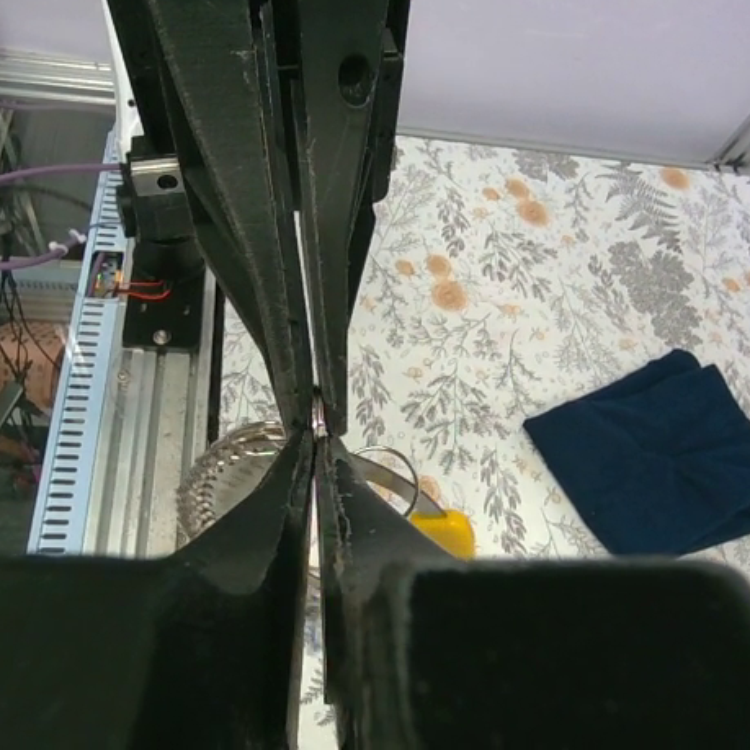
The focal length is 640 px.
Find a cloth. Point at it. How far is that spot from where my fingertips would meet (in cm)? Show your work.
Where the fingertips would meet: pixel (316, 445), depth: about 14.9 cm
Cloth: pixel (657, 456), depth: about 56.5 cm
Forward = object depth - fingertip depth = 56.5 - 14.9 = 41.6 cm
Right of the fingertips: about 30.2 cm
Down from the fingertips: about 6.3 cm
Straight-line distance = sqrt(forward^2 + right^2 + down^2) = sqrt(41.6^2 + 30.2^2 + 6.3^2) = 51.8 cm
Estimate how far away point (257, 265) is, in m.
0.141
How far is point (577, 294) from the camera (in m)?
0.701
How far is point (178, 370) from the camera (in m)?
0.579
